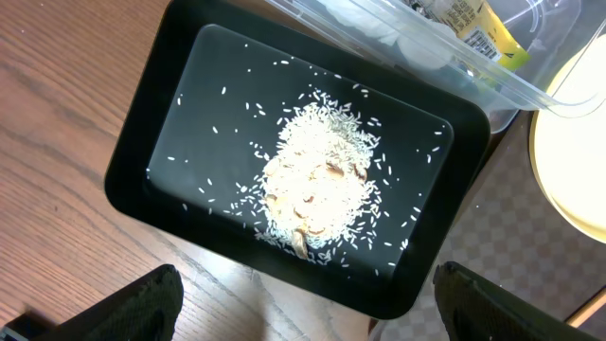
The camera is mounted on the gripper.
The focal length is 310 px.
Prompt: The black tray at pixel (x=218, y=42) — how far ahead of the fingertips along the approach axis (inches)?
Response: Counting only the direction the gripper points, the black tray at pixel (x=218, y=42) is ahead of the jaw tips by 8.9 in.

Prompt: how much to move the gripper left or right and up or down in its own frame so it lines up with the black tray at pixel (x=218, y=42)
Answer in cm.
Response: Aligning the claw with the black tray at pixel (x=218, y=42) in the gripper's own frame takes 7.8 cm left and 5.5 cm up.

